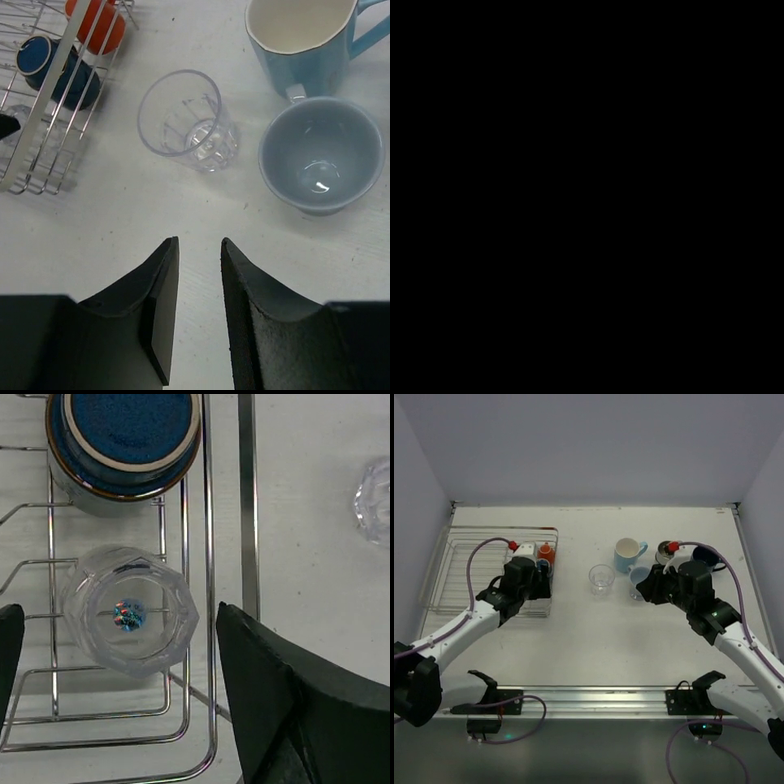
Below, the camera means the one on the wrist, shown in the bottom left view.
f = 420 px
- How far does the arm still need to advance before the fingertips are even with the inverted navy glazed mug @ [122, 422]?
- 0.057 m
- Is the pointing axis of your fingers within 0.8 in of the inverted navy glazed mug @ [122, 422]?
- no
